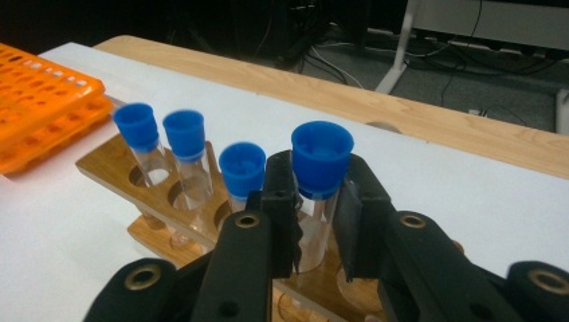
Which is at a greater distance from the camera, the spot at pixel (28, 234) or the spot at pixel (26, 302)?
the spot at pixel (28, 234)
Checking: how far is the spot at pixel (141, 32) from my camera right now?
roughly 1.358 m
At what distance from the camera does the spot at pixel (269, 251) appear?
roughly 0.059 m
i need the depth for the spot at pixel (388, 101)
roughly 0.375 m
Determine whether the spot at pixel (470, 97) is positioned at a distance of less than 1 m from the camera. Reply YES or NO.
NO
